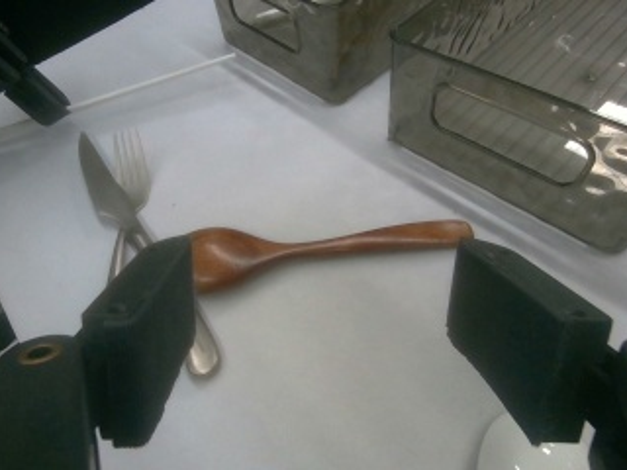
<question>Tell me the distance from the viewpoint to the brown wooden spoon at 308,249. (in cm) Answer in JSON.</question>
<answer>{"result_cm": 24.1}</answer>
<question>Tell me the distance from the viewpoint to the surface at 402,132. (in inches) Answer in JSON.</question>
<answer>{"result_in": 11.0}</answer>
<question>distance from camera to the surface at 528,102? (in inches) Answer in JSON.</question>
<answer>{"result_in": 7.9}</answer>
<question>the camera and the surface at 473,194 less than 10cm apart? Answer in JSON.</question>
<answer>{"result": false}</answer>
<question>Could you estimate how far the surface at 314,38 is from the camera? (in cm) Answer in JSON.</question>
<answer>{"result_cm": 28.5}</answer>
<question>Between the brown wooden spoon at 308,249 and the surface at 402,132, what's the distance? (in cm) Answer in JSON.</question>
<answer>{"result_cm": 10.4}</answer>
